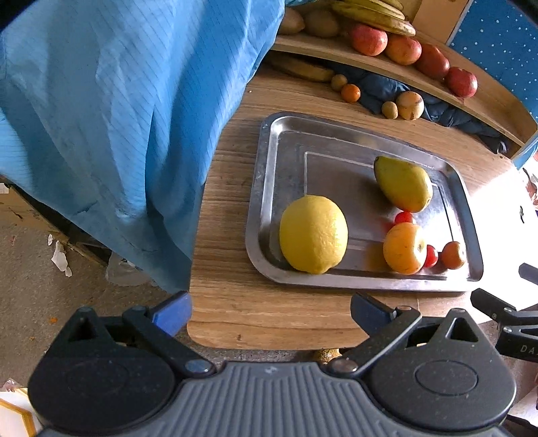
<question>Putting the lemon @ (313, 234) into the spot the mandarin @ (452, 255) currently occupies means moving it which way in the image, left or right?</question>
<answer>Right.</answer>
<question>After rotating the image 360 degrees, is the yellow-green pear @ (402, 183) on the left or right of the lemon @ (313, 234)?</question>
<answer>Right.</answer>
